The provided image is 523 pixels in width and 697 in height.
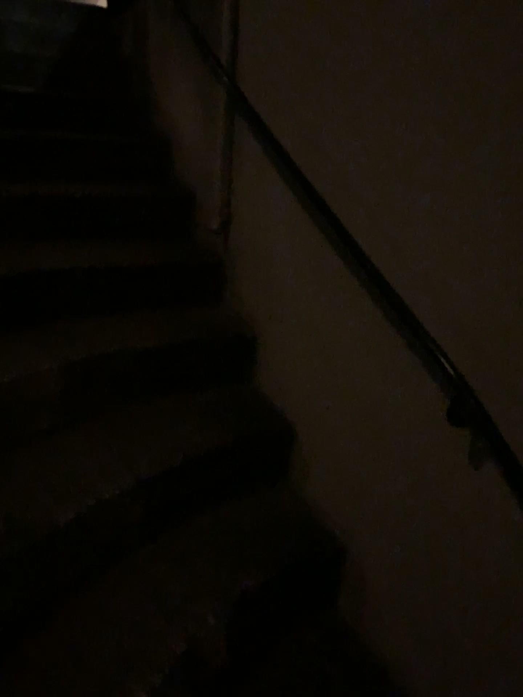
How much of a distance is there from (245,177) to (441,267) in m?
1.00

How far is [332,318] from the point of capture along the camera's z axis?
4.87ft

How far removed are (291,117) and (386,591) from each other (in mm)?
1217

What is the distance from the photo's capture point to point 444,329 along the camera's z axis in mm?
1095

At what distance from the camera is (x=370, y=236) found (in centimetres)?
130

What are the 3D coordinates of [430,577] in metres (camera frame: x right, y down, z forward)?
(0.34, 0.48, 1.19)

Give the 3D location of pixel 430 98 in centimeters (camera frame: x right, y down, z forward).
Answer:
(32, -45, 109)

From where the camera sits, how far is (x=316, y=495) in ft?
5.21

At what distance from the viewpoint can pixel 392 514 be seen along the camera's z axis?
130cm

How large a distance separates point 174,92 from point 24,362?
4.70 ft

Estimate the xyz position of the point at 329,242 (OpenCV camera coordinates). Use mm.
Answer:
(166, -237, 1412)

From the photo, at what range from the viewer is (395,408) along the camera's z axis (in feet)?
4.15

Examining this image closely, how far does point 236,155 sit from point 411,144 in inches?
36.9

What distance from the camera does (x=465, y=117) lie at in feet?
3.33

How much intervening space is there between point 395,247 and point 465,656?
0.81 metres

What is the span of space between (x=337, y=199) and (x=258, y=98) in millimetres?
550

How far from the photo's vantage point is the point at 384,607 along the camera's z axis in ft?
4.44

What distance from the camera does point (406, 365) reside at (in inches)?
48.4
